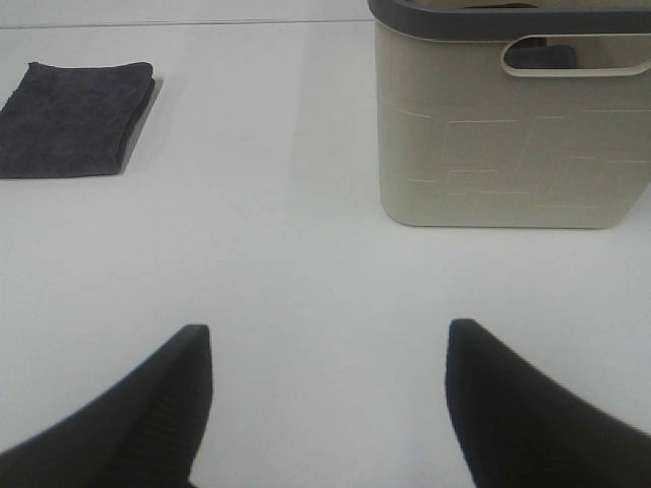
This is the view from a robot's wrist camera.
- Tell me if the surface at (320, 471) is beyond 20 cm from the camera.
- Yes
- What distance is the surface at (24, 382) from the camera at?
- 38.2 cm
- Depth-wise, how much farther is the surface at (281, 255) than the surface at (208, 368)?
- 33.7 cm
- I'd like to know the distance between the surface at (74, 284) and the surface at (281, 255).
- 17.6 cm
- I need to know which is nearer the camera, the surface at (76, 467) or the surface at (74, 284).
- The surface at (76, 467)
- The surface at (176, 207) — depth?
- 49.1 cm
